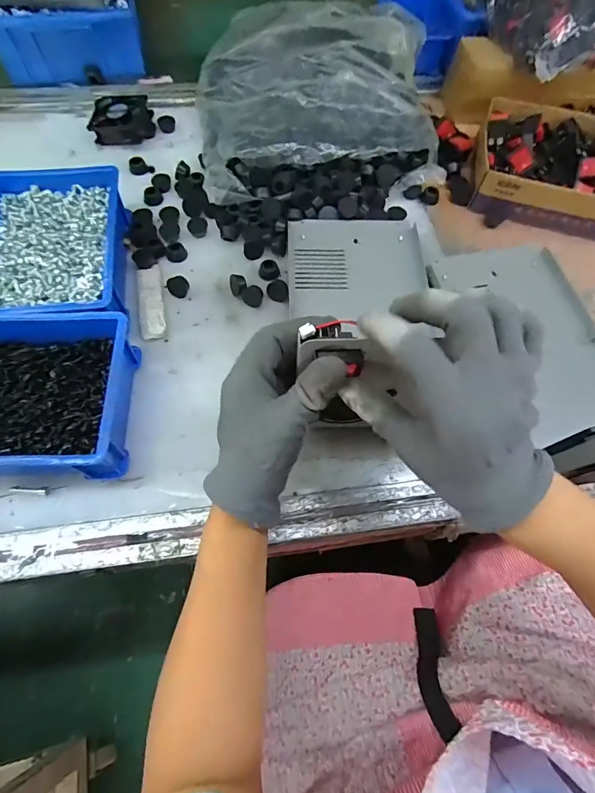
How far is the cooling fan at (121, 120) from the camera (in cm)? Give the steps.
Edges: (86, 125), (155, 124)
Real size ≈ 9.4 cm
Apparent size = √((155 - 86)² + (125 - 124)²) = 69 px
Focal length ≈ 420 px
Distance = focal length × real size / apparent size = 420 × 9.4 / 69 = 57.2 cm
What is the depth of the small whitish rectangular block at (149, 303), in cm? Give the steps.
Edges: (147, 269), (154, 340)
Real size ≈ 8.0 cm
Apparent size = √((154 - 147)² + (340 - 269)²) = 71 px
Distance = focal length × real size / apparent size = 420 × 8.0 / 71 = 47.3 cm
